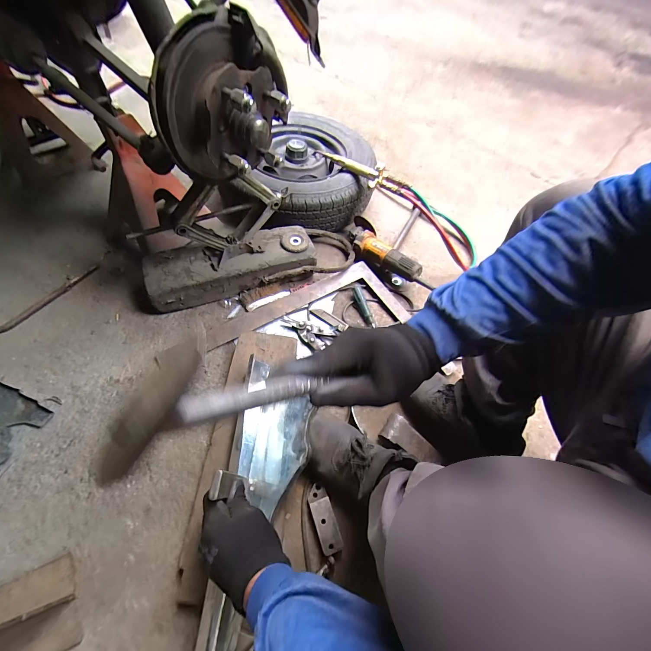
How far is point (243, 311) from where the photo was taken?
0.777 metres

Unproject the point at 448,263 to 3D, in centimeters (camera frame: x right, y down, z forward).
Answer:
(41.8, -21.1, 99.6)

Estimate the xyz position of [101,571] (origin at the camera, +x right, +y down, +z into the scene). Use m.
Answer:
(-0.373, 0.409, 0.488)

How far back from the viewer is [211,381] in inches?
26.74

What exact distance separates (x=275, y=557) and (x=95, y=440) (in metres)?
0.473

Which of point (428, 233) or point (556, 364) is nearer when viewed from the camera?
point (556, 364)

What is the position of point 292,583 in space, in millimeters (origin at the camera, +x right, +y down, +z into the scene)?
(-34, 271, 308)

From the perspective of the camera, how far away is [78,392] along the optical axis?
64.3cm

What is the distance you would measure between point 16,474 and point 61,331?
32.7 centimetres

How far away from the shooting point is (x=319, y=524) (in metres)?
0.535

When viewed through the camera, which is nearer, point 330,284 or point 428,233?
point 330,284

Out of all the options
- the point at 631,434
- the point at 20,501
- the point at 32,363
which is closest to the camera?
the point at 631,434

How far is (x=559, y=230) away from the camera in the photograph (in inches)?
11.26

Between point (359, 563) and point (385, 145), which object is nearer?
point (359, 563)

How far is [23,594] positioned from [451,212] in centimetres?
161.2

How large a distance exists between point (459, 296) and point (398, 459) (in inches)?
12.17

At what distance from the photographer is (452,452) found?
0.604m

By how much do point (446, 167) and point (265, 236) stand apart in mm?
1050

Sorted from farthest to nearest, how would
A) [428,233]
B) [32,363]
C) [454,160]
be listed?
1. [454,160]
2. [428,233]
3. [32,363]

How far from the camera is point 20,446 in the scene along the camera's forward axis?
1.873ft

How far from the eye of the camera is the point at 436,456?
2.039 feet

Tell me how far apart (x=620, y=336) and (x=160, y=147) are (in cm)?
67.7

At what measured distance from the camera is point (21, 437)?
57.7cm
